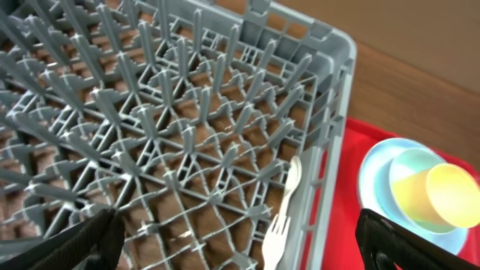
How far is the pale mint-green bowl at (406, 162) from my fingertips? about 36.9 centimetres
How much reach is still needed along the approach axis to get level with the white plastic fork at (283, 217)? about 15.1 centimetres
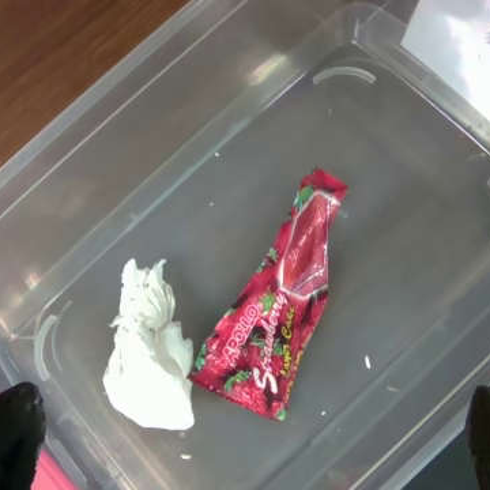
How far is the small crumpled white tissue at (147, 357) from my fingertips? about 14.6 centimetres
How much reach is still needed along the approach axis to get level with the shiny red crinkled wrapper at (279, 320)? about 13.5 centimetres
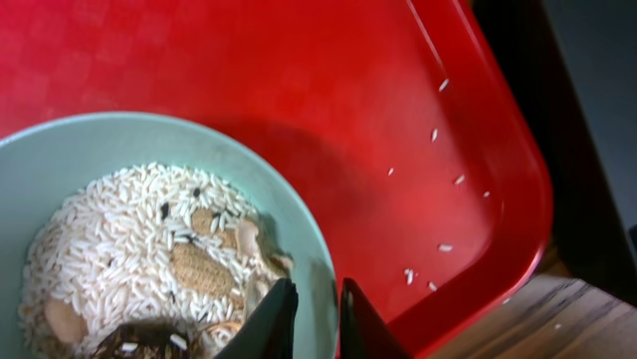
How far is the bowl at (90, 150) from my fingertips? about 8.7 centimetres
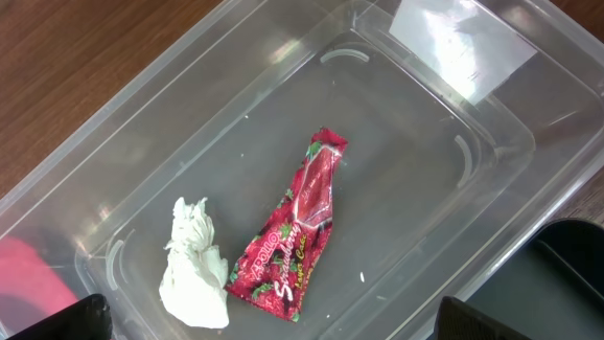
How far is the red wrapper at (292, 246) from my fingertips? about 15.2 centimetres
